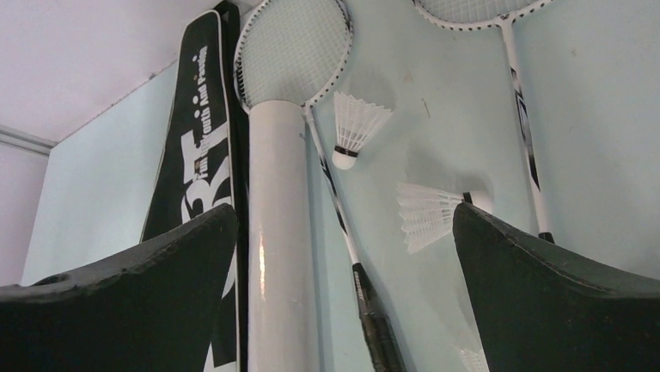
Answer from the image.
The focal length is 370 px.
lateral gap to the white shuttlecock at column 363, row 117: Right by 20 millimetres.
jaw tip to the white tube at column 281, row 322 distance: 229 millimetres.
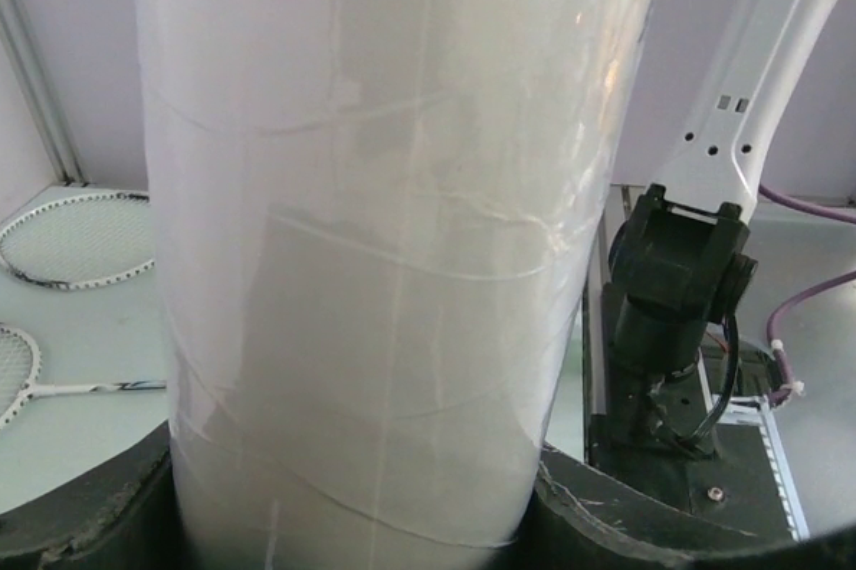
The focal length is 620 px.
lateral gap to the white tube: Right by 4 millimetres.
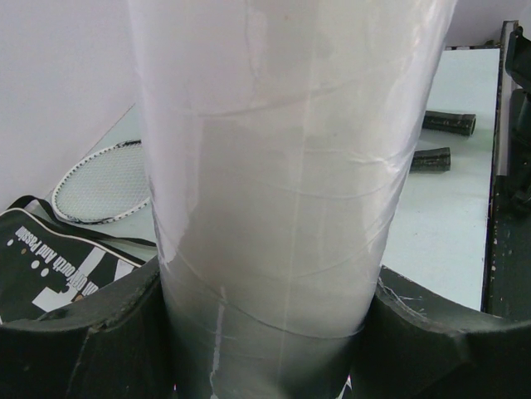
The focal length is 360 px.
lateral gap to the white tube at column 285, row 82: Right by 4 millimetres.
